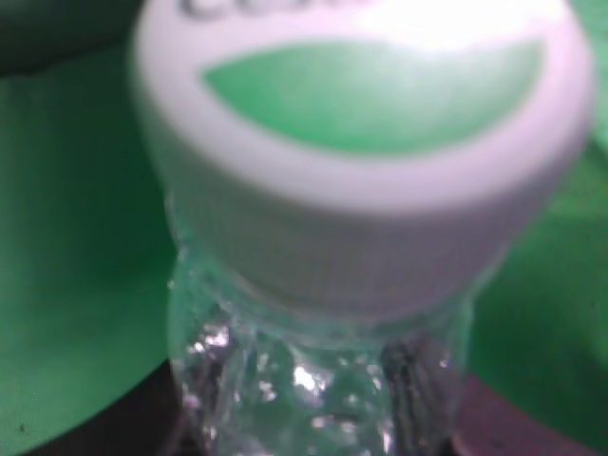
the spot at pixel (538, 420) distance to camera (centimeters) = 35.2
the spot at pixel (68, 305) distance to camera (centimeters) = 40.7
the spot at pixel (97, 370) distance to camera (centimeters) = 37.6
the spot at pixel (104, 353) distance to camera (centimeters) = 38.3
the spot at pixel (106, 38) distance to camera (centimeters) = 56.9
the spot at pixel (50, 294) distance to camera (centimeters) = 41.2
